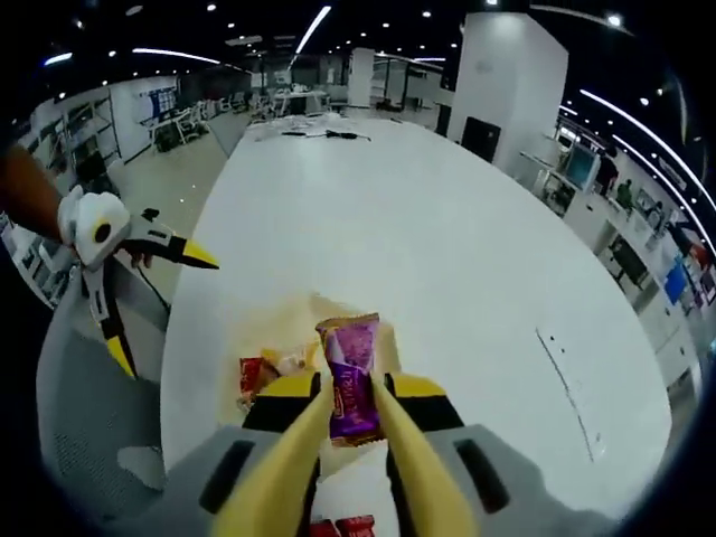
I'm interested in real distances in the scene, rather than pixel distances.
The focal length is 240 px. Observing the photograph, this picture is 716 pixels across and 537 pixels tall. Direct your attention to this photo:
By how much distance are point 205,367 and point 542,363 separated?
491 millimetres

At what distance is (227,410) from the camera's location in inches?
8.16

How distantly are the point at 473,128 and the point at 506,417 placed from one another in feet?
9.063

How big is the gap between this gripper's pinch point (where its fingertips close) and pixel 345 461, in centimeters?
15.4

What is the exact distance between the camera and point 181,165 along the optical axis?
2875mm

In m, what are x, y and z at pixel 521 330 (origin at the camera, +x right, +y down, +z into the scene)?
(0.277, 0.099, 0.309)

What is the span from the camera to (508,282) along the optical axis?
38.5 cm

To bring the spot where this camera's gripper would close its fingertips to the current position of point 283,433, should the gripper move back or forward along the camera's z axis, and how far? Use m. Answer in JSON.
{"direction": "back", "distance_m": 0.070}

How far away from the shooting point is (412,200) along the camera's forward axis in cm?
55.8

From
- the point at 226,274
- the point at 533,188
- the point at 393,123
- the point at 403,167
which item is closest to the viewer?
the point at 226,274

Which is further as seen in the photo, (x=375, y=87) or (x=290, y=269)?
(x=375, y=87)

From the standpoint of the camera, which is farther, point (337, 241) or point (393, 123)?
point (393, 123)

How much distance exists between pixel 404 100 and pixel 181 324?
241.07 inches

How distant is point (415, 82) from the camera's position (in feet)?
13.251

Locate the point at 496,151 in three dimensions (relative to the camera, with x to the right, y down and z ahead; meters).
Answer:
(1.614, -1.356, 2.075)

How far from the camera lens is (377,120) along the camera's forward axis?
1409mm

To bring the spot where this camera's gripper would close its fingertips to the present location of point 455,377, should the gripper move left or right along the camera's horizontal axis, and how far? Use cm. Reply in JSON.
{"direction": "right", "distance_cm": 11.8}

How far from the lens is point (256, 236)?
0.419 meters

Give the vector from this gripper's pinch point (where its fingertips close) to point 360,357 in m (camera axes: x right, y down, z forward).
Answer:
(-0.007, -0.004, 0.006)

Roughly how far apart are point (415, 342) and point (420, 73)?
19.611 ft

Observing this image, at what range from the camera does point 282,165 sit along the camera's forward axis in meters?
0.678

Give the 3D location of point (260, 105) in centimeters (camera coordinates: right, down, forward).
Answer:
(-237.1, -415.4, 451.3)

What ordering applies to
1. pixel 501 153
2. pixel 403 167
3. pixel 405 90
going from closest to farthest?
1. pixel 403 167
2. pixel 501 153
3. pixel 405 90

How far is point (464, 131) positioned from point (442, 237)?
8.169 ft

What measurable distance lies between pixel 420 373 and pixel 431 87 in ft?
19.096

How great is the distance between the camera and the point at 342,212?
1.619 ft

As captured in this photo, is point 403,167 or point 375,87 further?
point 375,87
